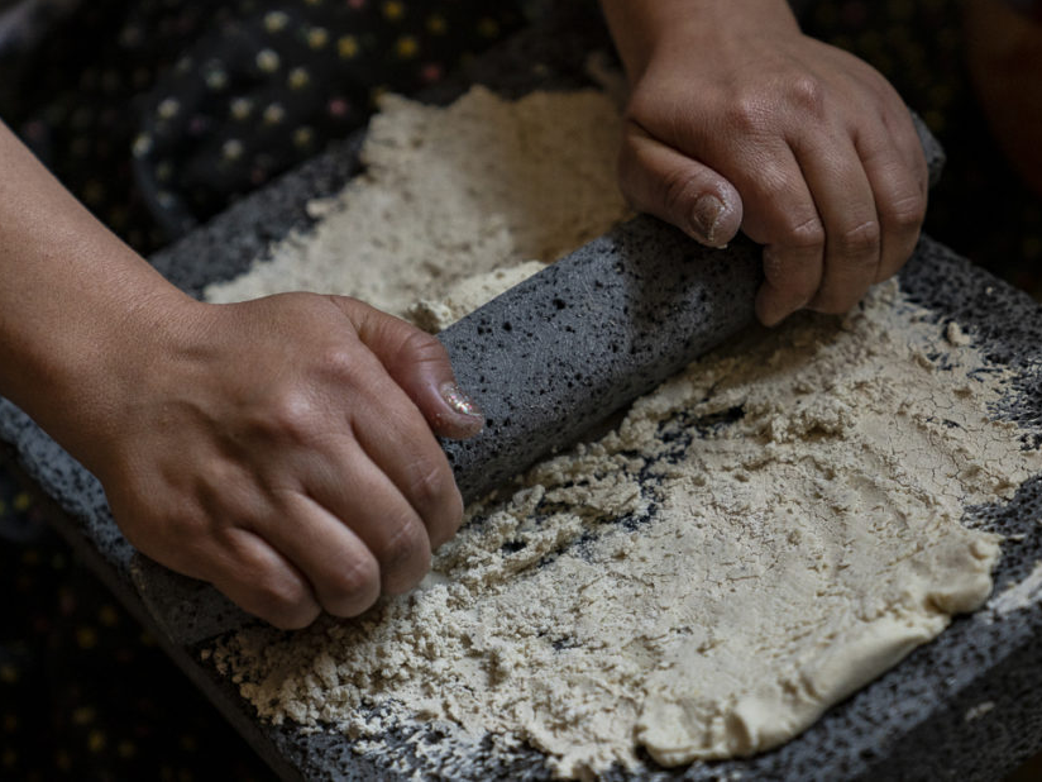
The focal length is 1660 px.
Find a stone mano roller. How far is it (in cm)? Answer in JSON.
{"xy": [554, 361], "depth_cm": 50.6}
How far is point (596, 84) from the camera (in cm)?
63.3
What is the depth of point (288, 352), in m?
0.473
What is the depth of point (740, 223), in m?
0.514
